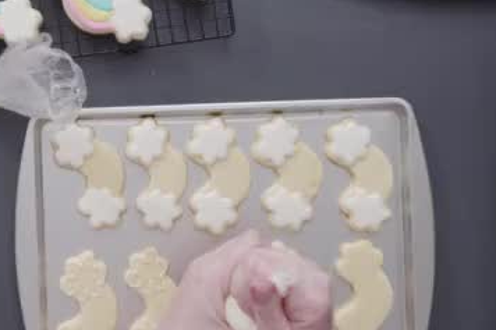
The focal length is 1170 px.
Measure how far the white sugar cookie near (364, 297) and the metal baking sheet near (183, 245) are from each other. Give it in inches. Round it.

7

